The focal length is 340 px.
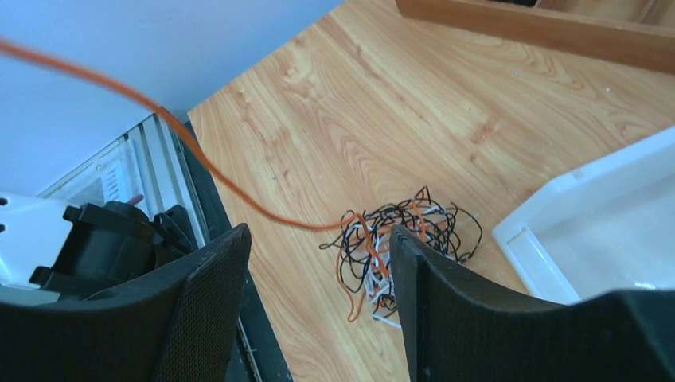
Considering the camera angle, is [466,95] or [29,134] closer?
[466,95]

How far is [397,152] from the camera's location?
0.37m

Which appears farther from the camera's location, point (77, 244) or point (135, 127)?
point (135, 127)

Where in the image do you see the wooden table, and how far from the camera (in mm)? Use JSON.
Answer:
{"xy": [334, 104], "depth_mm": 434}

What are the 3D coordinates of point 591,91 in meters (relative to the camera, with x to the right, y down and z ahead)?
(0.249, -0.094, 0.328)

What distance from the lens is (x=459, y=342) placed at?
69 millimetres

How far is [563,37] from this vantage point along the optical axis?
1.117 feet

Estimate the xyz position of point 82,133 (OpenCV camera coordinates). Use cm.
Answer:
(-39.5, -8.7, 53.1)

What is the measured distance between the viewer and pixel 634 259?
0.26 meters

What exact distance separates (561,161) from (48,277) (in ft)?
1.39

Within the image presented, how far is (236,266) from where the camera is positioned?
0.13 m

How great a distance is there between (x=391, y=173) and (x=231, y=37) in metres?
0.35

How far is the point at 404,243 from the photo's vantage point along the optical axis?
0.12 metres

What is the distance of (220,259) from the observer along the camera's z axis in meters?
0.11

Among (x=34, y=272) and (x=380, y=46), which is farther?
(x=380, y=46)

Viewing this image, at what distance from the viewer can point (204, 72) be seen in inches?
21.65

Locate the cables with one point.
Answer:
(372, 246)

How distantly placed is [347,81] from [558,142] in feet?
0.82

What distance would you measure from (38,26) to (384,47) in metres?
0.43
